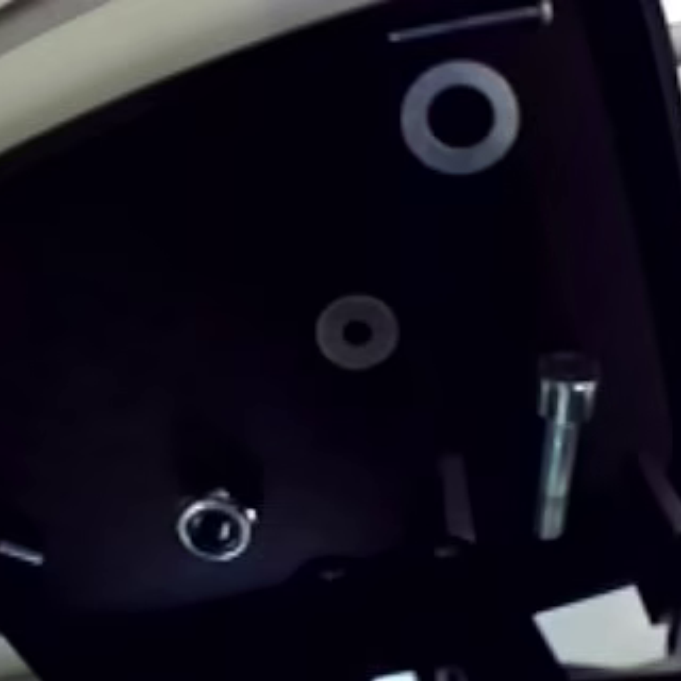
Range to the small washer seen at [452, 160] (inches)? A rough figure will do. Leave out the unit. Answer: 6
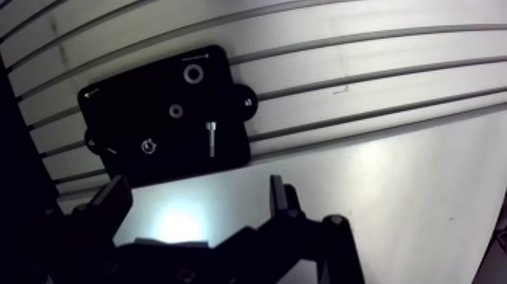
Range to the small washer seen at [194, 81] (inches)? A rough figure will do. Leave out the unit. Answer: 13
